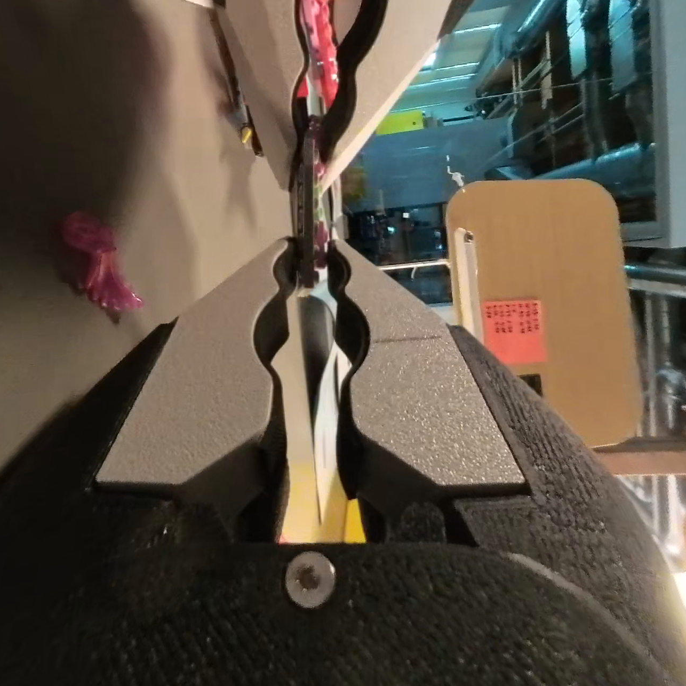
Q1. Work out how far the point at <40, 494> is from the camera's viewpoint.
1. 1.5 inches
2. 0.9 inches
3. 2.5 inches
A1. 3. 2.5 inches

Q2. Work out how far the point at <313, 609> is from the camera's viewpoint.
1. 2.1 inches
2. 3.1 inches
3. 1.4 inches
A2. 1. 2.1 inches

Q3. Work out how far the point at <94, 238> is from the camera's viewpoint.
1. 4.9 inches
2. 2.3 inches
3. 3.4 inches
A3. 3. 3.4 inches

